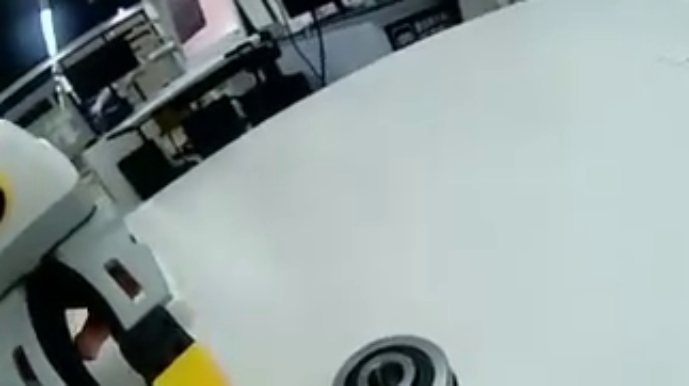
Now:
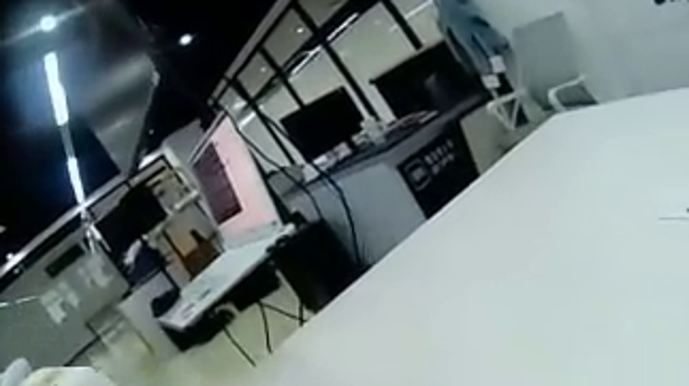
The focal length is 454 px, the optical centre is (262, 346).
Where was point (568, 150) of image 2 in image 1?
[570, 12]
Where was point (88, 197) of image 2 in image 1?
[60, 50]
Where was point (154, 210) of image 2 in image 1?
[127, 60]
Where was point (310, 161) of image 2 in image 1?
[293, 17]
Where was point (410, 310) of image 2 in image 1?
[374, 108]
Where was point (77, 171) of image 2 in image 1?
[51, 22]
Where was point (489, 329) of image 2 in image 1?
[460, 118]
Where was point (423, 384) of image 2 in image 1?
[378, 159]
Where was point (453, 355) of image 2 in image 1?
[416, 136]
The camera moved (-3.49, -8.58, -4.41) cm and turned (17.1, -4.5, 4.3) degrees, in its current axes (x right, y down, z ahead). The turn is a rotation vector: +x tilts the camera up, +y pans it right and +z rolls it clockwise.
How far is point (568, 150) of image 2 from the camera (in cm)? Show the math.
Same point in image 1: (570, 12)
Lens distortion: too large to triangulate
Depth by eye ≈ 61.2 cm
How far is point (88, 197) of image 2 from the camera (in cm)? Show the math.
Same point in image 1: (60, 50)
Lens distortion: too large to triangulate
Depth by eye ≈ 473.2 cm
